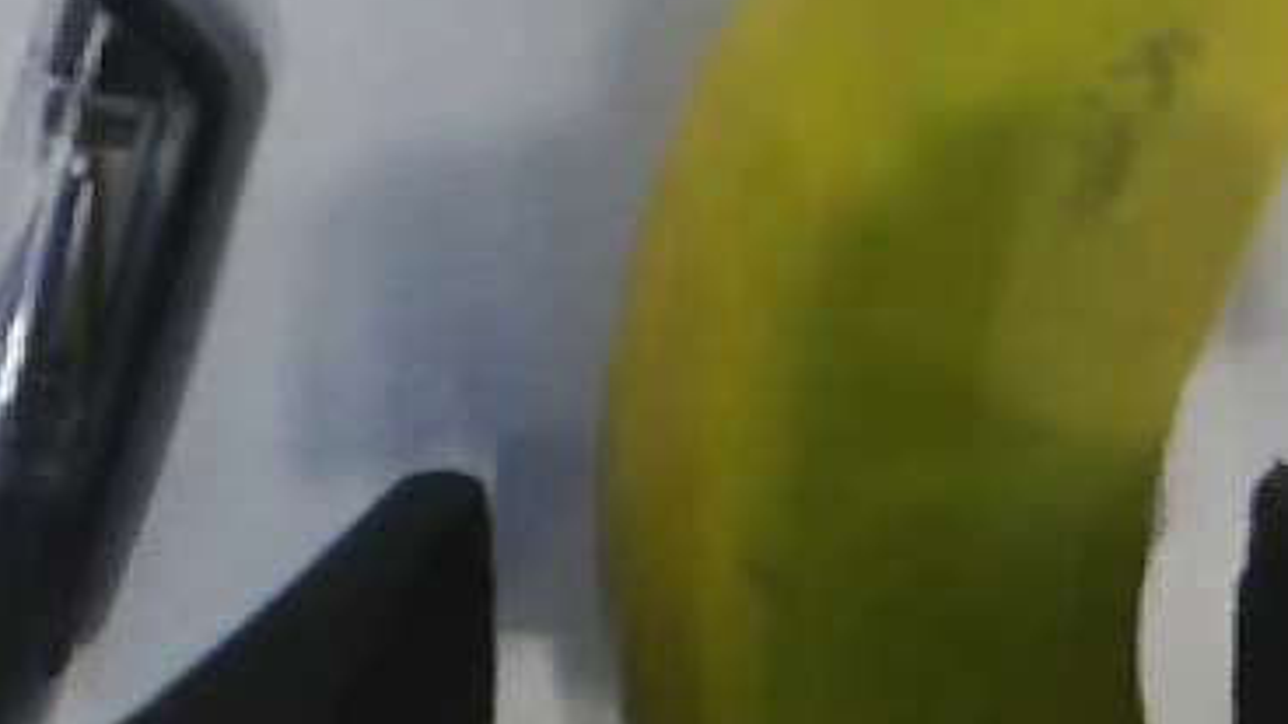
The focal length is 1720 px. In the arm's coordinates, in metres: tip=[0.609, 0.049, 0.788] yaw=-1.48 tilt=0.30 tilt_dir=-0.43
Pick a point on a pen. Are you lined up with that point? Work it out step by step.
Pen: pixel (120, 106)
Going straight down, the gripper lands at: (866, 592)
Gap right in the image: about -0.050 m
Gap up in the image: about 0.034 m
Image right, in the arm's axes = (cos(yaw), sin(yaw)) = (cos(-1.48), sin(-1.48)) = (0.091, -0.996)
Image up, in the arm's axes = (-sin(yaw), cos(yaw)) = (0.996, 0.091)
Move = gap right * image right + gap up * image up = -0.050 * (0.091, -0.996) + 0.034 * (0.996, 0.091) = (0.029, 0.053) m
Target = tip + move = (0.609, 0.049) + (0.029, 0.053) = (0.638, 0.102) m
Distance to move = sqrt(0.029^2 + 0.053^2) = 0.060 m
Lined up (within 0.02 m)? 0.060 >= 0.02, so no
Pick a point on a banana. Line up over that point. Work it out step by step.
Banana: pixel (999, 106)
Going straight down, the gripper lands at: (866, 592)
Gap right in the image: about 0.003 m
Gap up in the image: about 0.036 m
Image right, in the arm's axes = (cos(yaw), sin(yaw)) = (cos(-1.48), sin(-1.48)) = (0.091, -0.996)
Image up, in the arm's axes = (-sin(yaw), cos(yaw)) = (0.996, 0.091)
Move = gap right * image right + gap up * image up = 0.003 * (0.091, -0.996) + 0.036 * (0.996, 0.091) = (0.036, 0.000) m
Target = tip + move = (0.609, 0.049) + (0.036, 0.000) = (0.645, 0.049) m
Distance to move = sqrt(0.036^2 + 0.000^2) = 0.036 m
Lined up to begin with (within 0.02 m)? 0.036 >= 0.02, so no
